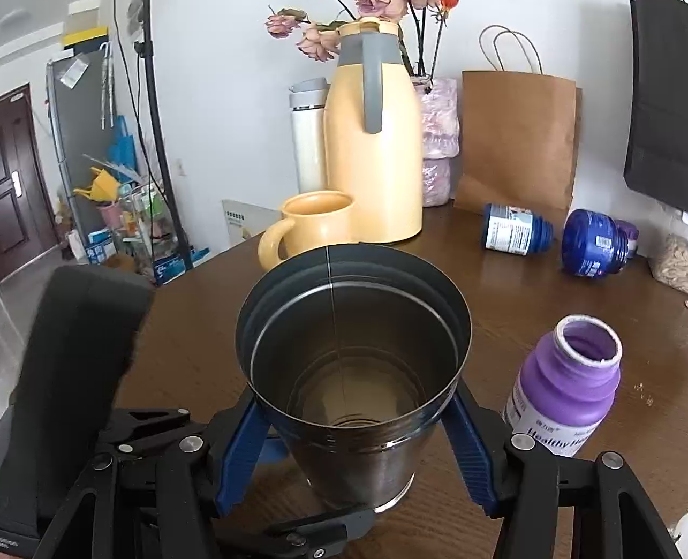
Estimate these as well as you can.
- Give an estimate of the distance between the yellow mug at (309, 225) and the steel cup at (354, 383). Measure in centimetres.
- Close to 24.9 centimetres.
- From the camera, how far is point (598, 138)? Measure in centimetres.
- About 38.4 centimetres from the camera.
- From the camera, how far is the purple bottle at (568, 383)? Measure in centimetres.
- 12.7 centimetres, roughly.
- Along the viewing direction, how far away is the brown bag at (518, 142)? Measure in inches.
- That's 17.4 inches.
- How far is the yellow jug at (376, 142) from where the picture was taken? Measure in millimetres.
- It's 381 millimetres away.
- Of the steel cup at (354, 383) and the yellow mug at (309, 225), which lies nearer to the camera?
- Pretty sure it's the steel cup.
